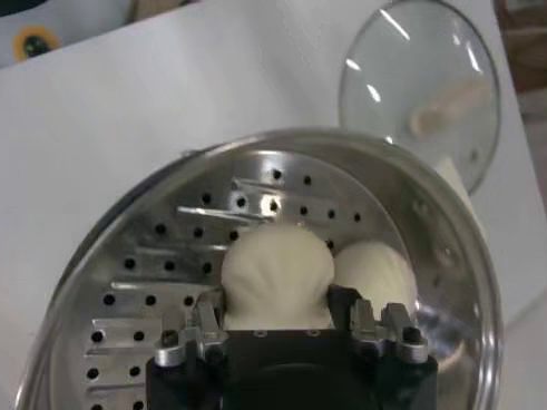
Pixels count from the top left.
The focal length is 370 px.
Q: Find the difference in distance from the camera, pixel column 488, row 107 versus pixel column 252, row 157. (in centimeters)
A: around 30.9 centimeters
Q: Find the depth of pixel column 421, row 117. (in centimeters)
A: around 47.3 centimeters
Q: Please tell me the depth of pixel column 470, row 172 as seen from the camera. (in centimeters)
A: around 55.5 centimeters
